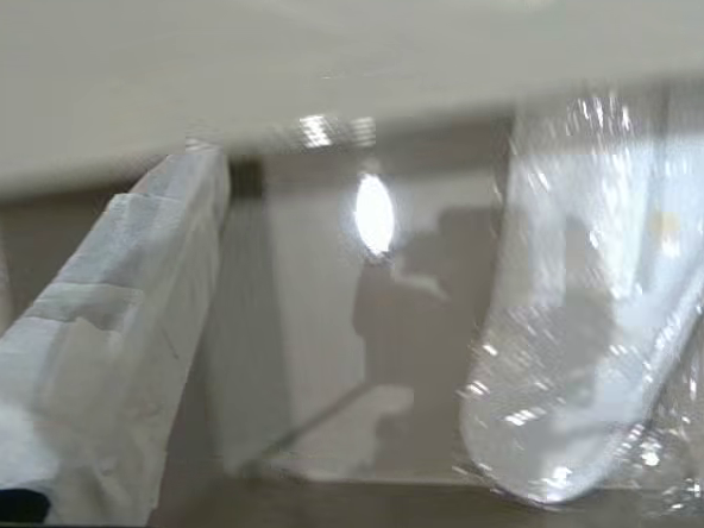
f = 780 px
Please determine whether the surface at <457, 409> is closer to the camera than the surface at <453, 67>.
no
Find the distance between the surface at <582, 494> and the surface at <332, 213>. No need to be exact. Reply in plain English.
The real-world distance between the surface at <582, 494> and the surface at <332, 213> is approximately 226 mm.
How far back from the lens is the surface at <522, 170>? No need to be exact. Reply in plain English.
The photo places the surface at <522, 170> at a depth of 436 mm.
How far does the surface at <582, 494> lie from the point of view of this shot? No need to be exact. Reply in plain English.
The surface at <582, 494> appears at a camera distance of 437 mm.
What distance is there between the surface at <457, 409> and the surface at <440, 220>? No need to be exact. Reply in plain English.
Measured in 3D, the distance from the surface at <457, 409> to the surface at <440, 220> is 116 mm.
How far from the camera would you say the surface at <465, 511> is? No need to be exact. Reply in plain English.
Looking through the camera, the surface at <465, 511> is about 443 mm away.
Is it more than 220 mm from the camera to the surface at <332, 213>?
yes
